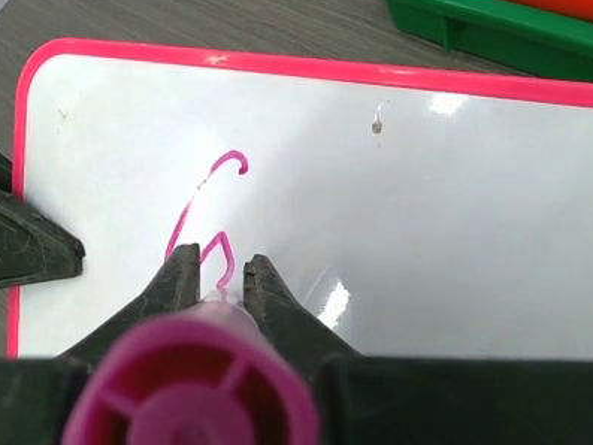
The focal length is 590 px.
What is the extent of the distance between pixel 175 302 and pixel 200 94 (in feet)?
0.319

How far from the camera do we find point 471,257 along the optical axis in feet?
0.529

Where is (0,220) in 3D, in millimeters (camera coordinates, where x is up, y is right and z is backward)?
(1, -109, -206)

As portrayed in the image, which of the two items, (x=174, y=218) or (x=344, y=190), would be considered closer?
(x=344, y=190)

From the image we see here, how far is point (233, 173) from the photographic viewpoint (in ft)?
0.605

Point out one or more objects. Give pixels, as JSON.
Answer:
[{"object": "magenta marker", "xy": [190, 435]}]

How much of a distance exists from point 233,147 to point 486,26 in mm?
190

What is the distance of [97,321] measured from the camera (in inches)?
8.48

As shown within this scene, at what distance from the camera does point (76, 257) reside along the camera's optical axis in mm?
212

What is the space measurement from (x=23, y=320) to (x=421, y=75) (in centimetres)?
18.1

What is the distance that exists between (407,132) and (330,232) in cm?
3.6

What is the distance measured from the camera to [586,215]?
145mm

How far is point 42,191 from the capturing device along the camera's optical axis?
21.6 cm

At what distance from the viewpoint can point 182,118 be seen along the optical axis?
7.42 inches

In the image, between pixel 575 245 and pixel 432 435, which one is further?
pixel 575 245

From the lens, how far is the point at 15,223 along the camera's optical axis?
0.678ft

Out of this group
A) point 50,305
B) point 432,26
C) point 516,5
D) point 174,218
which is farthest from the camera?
point 432,26

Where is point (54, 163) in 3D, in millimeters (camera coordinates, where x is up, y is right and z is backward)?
(22, -92, -212)
